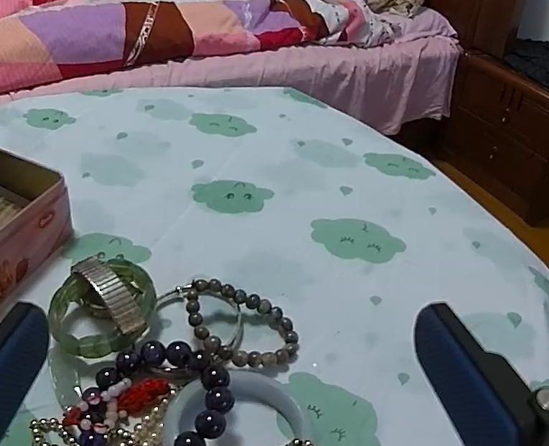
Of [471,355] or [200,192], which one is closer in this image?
[471,355]

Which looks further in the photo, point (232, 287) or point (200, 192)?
point (200, 192)

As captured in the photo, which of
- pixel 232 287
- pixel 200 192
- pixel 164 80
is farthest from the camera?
pixel 164 80

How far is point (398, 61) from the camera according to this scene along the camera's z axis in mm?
1346

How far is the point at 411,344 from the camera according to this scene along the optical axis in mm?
255

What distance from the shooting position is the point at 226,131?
44.2 centimetres

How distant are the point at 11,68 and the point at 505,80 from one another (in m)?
1.51

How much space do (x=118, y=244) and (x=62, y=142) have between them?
16.2cm

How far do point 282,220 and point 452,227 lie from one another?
0.14 meters

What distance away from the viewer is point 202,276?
29.0 cm

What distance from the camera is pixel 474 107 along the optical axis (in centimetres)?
148.7

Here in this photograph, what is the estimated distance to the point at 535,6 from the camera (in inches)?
56.74

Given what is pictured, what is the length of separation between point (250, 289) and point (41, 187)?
0.572 feet

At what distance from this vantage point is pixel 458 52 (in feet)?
4.83

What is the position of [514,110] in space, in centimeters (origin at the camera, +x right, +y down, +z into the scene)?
(85.4, -37.0, 134.8)

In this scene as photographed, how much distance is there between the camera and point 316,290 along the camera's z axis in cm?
28.9

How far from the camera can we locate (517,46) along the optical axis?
1.45 meters

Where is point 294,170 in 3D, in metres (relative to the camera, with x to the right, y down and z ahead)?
(0.018, -0.047, 0.395)

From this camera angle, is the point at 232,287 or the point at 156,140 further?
the point at 156,140

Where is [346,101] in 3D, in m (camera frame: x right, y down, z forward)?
(0.220, -0.359, 1.274)

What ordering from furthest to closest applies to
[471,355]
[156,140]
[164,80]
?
[164,80] > [156,140] > [471,355]

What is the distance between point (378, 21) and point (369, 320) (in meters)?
1.33

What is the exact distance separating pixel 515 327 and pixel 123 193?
31.8 centimetres
